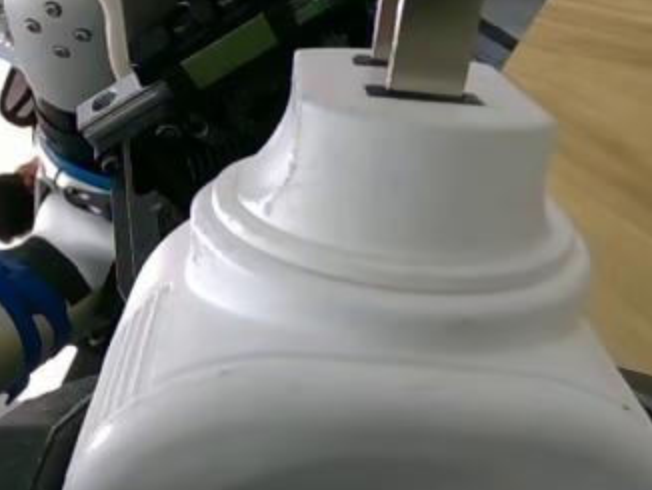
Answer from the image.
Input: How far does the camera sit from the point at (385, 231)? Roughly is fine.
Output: approx. 7 centimetres
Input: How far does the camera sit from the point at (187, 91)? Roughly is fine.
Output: approx. 18 centimetres
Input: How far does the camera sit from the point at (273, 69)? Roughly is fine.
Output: approx. 18 centimetres
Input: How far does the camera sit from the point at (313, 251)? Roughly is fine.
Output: approx. 7 centimetres
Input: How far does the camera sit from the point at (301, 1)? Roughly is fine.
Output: approx. 18 centimetres
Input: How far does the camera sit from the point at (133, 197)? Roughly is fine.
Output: approx. 18 centimetres
